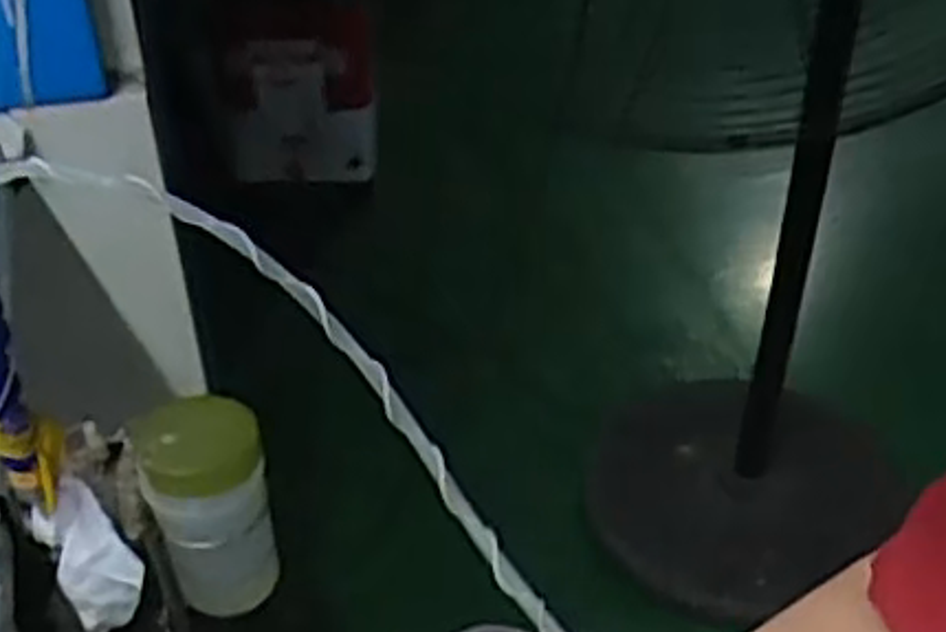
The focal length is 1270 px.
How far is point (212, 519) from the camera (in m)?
0.768
